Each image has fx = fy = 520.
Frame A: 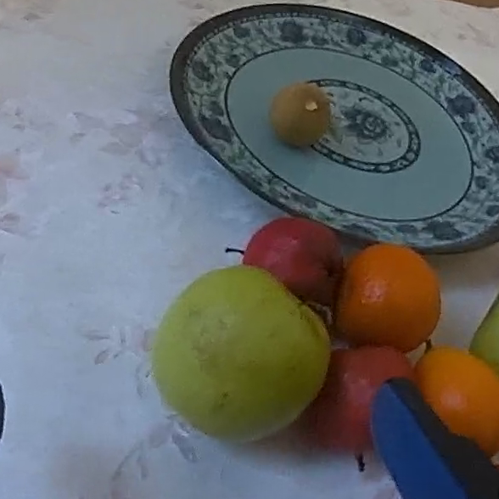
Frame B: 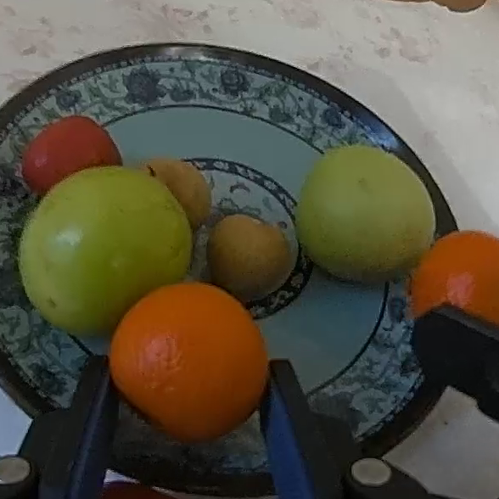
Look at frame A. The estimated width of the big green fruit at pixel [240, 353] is 43 mm.
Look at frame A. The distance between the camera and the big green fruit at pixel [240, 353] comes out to 116 mm.
